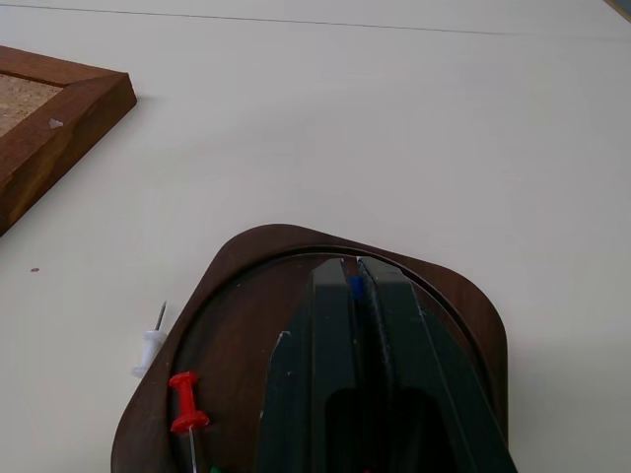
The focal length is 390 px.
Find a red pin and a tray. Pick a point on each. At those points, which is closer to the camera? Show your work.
Red pin: at (184, 399), depth ≈ 10.8 cm
Tray: at (247, 297), depth ≈ 13.1 cm
Comparison: 10.8 < 13.1
Answer: red pin
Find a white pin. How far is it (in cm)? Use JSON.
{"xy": [151, 345], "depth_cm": 12.0}
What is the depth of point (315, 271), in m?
0.087
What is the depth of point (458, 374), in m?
0.061
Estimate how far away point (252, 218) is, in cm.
15.7
